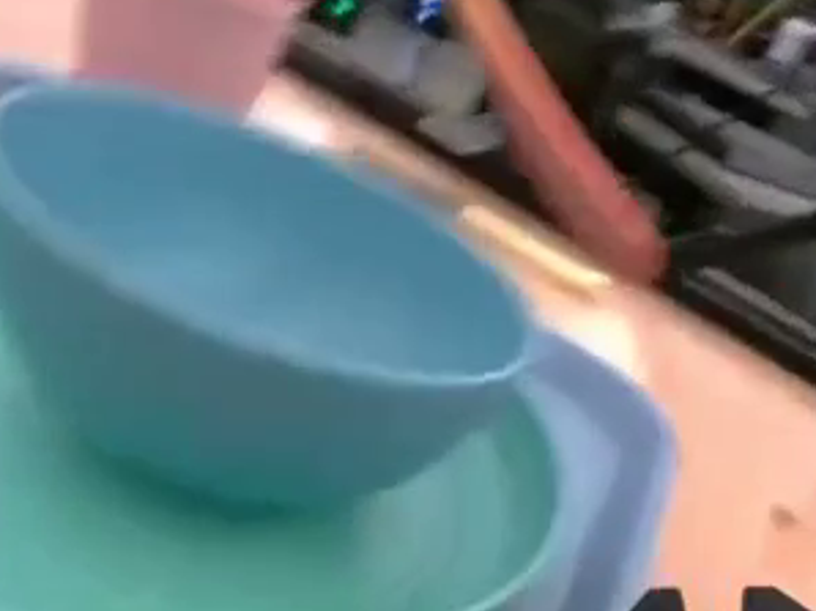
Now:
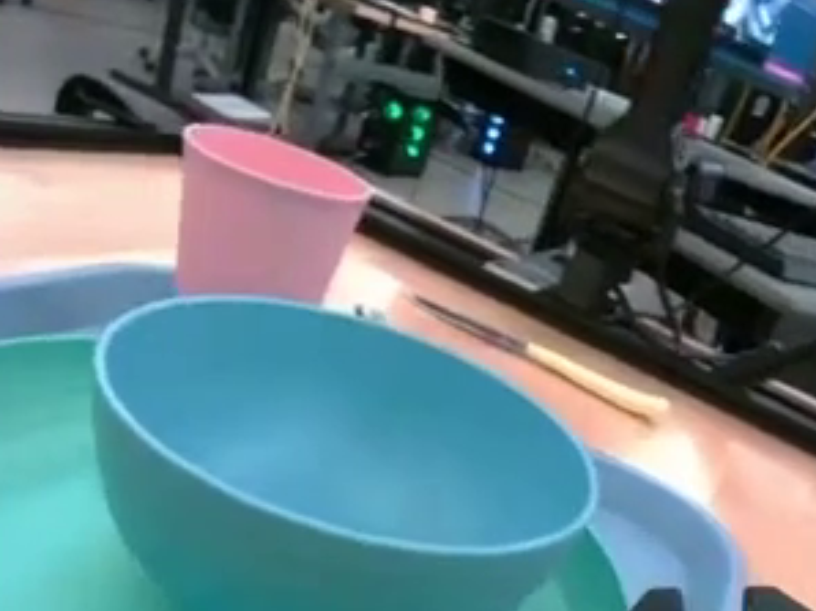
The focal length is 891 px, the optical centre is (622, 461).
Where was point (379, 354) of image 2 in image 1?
[298, 179]
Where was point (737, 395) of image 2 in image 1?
[675, 282]
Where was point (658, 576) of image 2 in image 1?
[590, 447]
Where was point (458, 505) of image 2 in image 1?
[388, 349]
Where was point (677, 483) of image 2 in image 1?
[615, 360]
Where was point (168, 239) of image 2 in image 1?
[59, 42]
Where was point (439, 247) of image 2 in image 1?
[370, 96]
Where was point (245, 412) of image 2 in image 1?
[154, 226]
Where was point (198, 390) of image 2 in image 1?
[100, 194]
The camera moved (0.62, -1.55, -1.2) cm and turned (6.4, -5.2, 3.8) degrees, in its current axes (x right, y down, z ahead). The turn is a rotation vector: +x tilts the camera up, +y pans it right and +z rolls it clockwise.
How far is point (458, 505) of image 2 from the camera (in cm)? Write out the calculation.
Match in image 1: (388, 349)
Lens distortion: small
With the camera's turn undone = (388, 349) rotated by (-6.4, 5.2, -3.8) degrees = (471, 463)
Parallax in y = 463 - 505 = -42 px
Pixels from centre = 463 - 461 = 2 px
Depth = (focal length · move down - pixels from centre · move ahead) / parallax = (891 · (-1.55) - 2 · (-1.2)) / (-42) = (-1381.05 - (-2.4)) / (-42) = -1378.65 / (-42) = 32.8 cm
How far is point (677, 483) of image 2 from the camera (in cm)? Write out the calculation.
Match in image 1: (615, 360)
Lens distortion: small
With the camera's turn undone = (615, 360) rotated by (-6.4, 5.2, -3.8) degrees = (692, 458)
Parallax in y = 458 - 483 = -25 px
Pixels from centre = 458 - 461 = -3 px
Depth = (focal length · move down - pixels from centre · move ahead) / parallax = (891 · (-1.55) - (-3) · (-1.2)) / (-25) = (-1381.05 - 3.6) / (-25) = -1384.65 / (-25) = 55.4 cm
